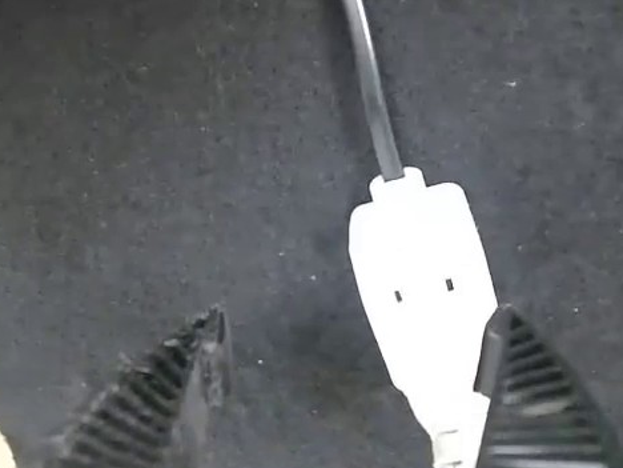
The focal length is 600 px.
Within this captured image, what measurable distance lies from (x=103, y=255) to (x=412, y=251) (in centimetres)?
8.3

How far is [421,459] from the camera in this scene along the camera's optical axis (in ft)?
0.644

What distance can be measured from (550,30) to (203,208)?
3.53 inches

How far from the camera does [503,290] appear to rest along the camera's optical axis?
0.165 m

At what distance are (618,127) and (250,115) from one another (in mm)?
84

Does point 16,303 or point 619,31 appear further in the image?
point 16,303

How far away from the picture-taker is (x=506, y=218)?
155 mm

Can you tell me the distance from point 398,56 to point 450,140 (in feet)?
0.078

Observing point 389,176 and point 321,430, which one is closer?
point 389,176

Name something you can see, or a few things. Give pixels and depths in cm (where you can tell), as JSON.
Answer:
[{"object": "stiff black cable", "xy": [360, 54]}, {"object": "white two-slot outlet socket", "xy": [419, 267], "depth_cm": 14.1}]

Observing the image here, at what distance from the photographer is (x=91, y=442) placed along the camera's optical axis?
0.088 meters

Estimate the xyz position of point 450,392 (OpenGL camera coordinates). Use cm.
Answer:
(3.2, -3.7, -14.3)

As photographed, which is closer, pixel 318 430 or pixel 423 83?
pixel 423 83

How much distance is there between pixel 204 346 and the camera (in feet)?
0.383

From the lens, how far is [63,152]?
149mm

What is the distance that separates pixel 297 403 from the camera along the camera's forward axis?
0.612ft

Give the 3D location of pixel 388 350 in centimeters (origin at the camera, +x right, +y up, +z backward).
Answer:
(1.9, -2.8, -14.9)

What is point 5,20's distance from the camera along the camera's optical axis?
13.4 cm
